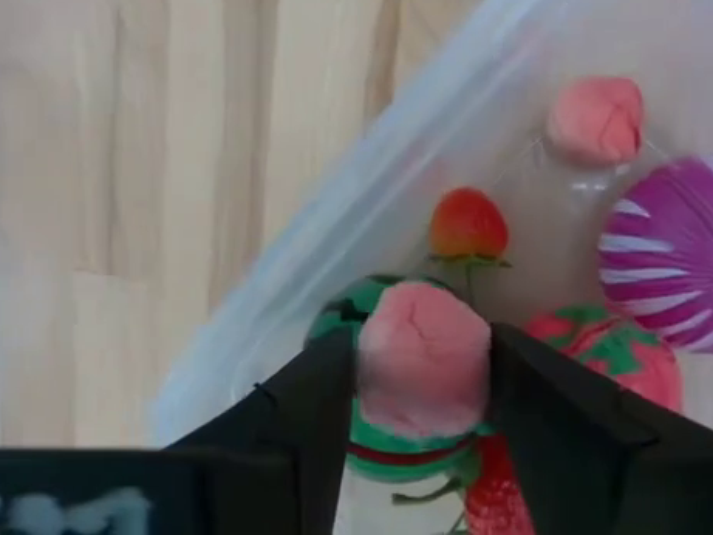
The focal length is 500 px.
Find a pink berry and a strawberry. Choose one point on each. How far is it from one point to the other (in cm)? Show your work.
Pink berry: at (597, 119), depth ≈ 14.1 cm
Strawberry: at (470, 228), depth ≈ 14.6 cm
Difference in the image plane ≈ 4.7 cm
Depth difference = 14.6 − 14.1 = 0.5 cm
Distance = √(difference in the image plane² + depth difference²) = √(4.7² + 0.5²) = 4.7 cm
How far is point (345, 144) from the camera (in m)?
0.173
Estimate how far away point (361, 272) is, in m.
0.179
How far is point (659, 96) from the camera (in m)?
0.147
